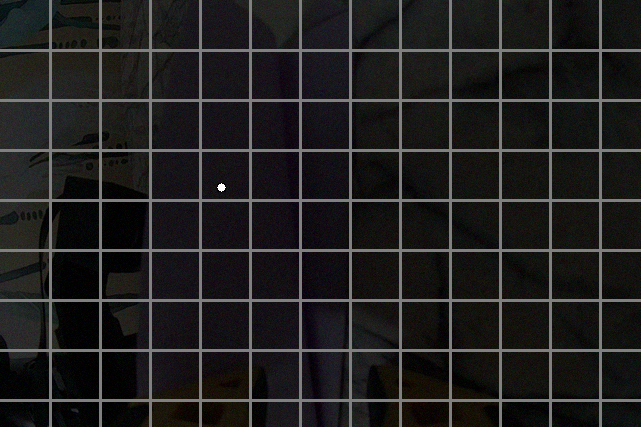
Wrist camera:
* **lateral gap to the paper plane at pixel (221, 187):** 3 cm left
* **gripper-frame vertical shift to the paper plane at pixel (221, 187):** 4 cm up
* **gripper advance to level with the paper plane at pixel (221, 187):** 2 cm
